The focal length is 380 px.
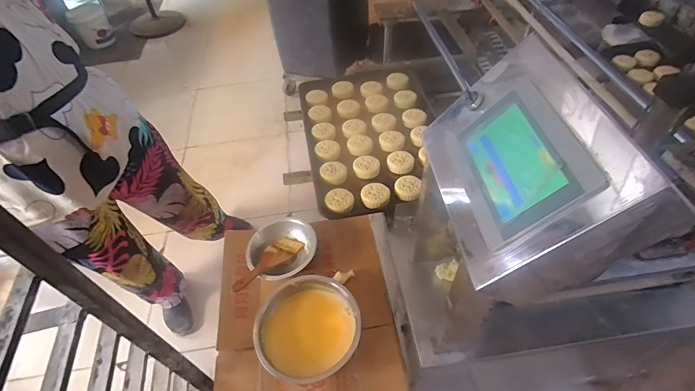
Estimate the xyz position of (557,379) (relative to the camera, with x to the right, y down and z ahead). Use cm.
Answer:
(71.2, 62.6, 129.0)

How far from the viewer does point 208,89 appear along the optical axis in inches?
101.74

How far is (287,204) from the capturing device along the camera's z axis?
196.9 cm

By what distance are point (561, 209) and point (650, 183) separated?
0.275 ft

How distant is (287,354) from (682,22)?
182.0 cm

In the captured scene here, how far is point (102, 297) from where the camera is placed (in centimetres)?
54.9

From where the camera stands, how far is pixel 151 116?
7.515ft

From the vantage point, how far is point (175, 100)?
2.453 m

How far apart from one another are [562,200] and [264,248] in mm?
762

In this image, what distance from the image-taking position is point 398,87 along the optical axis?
4.202 ft

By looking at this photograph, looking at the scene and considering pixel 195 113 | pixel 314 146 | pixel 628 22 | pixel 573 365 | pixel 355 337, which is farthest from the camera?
pixel 195 113

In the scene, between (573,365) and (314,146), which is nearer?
(314,146)

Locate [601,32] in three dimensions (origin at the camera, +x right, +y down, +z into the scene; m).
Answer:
(1.004, -0.644, 1.501)

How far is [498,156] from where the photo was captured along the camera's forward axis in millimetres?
513

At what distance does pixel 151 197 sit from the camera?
1.109 metres

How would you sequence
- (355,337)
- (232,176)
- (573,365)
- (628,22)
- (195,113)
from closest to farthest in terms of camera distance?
(355,337)
(573,365)
(628,22)
(232,176)
(195,113)

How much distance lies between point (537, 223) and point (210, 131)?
2.158 m

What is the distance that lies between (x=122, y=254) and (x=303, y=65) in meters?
1.506

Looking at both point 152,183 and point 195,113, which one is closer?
point 152,183

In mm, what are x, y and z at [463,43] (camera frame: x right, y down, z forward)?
(325, -427, 1067)

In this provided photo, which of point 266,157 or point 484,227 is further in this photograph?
point 266,157

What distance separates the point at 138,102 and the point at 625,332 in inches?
104.00

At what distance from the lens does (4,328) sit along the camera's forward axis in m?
0.439
